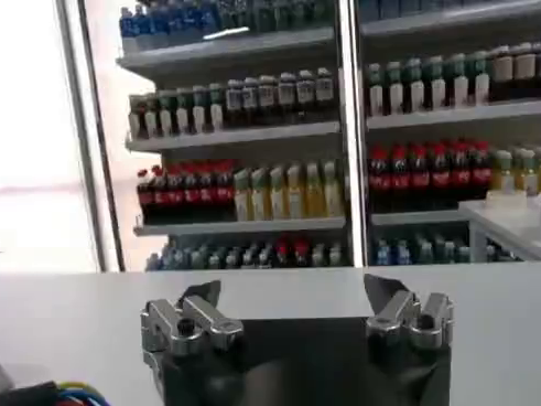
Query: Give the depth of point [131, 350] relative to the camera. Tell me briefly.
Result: It's roughly 45 cm from the lens.
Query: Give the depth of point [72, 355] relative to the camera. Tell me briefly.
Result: It's roughly 45 cm from the lens.
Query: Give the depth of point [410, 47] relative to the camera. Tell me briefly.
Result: It's roughly 147 cm from the lens.
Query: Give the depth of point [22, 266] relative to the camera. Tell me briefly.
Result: It's roughly 253 cm from the lens.
